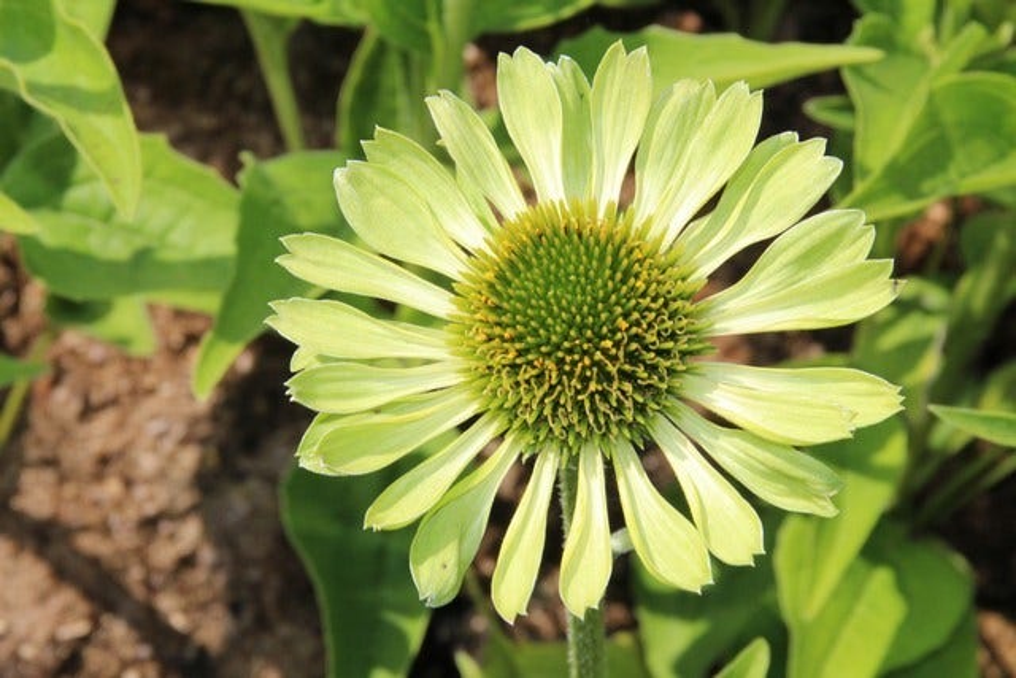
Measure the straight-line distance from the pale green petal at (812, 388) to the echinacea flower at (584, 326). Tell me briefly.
Roughly 3.5 centimetres in a straight line.
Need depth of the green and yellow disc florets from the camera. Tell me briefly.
30.4 centimetres or so.
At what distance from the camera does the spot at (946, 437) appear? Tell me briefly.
Roughly 39.6 centimetres.
